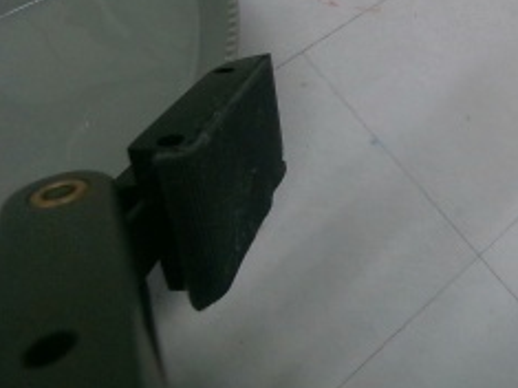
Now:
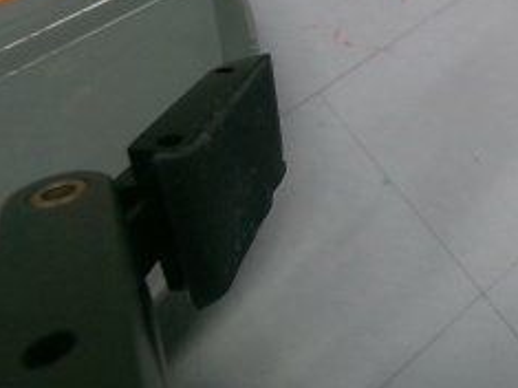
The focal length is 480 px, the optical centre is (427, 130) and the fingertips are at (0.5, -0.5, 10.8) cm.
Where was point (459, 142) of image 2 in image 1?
[450, 101]
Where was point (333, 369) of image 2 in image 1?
[320, 336]
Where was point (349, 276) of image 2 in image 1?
[336, 239]
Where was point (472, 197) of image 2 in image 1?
[465, 156]
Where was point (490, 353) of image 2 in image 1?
[488, 316]
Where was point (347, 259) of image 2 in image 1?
[333, 220]
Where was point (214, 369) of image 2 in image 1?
[190, 338]
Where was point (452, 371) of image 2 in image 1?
[449, 336]
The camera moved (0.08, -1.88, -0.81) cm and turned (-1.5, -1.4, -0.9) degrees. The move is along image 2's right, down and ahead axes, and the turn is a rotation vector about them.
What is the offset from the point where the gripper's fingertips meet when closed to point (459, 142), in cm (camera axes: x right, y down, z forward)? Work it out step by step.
In image 1: (450, 101)
Lens distortion: small
Corrected for the turn = (450, 101) rotated by (1.5, 1.4, 0.9) degrees = (462, 89)
Disparity in y = 89 − 142 = -53 px
Pixels from centre = 89 − 130 = -41 px
Depth = (focal length × move down − pixels from centre × move ahead) ÷ disparity = (480 × (-1.88) − (-41) × (-0.81)) ÷ (-53) = (-902.4 − 33.21) ÷ (-53) = -935.61 ÷ (-53) = 17.7 cm
Right of the camera = (x − centre x) × depth ÷ focal length = (459 − 427) × 17.7 ÷ 480 = 1.2 cm
Down from the camera = (y − centre y) × depth ÷ focal length = (142 − 130) × 17.7 ÷ 480 = 0.4 cm
Offset = (right, down, depth) − fingertips = (1.2, 0.4, 17.7) − (0.5, -0.5, 10.8) = (0.7, 0.9, 6.9) cm
If I closed now, would that point be between the fingertips? no
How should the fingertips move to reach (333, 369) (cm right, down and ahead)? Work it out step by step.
In image 1: (320, 336)
Lens distortion: small
Corrected for the turn = (320, 336) rotated by (1.5, 1.4, 0.9) degrees = (330, 319)
Disparity in y = 319 − 369 = -50 px
Pixels from centre = 319 − 130 = 189 px
Depth = (focal length × move down − pixels from centre × move ahead) ÷ disparity = (480 × (-1.88) − 189 × (-0.81)) ÷ (-50) = (-902.4 − (-153.09)) ÷ (-50) = -749.31 ÷ (-50) = 15.0 cm
Right of the camera = (x − centre x) × depth ÷ focal length = (333 − 427) × 15.0 ÷ 480 = -2.9 cm
Down from the camera = (y − centre y) × depth ÷ focal length = (369 − 130) × 15.0 ÷ 480 = 7.5 cm
Offset = (right, down, depth) − fingertips = (-2.9, 7.5, 15.0) − (0.5, -0.5, 10.8) = (-3.4, 8.0, 4.2) cm
If I closed now, would that point be between the fingertips? no
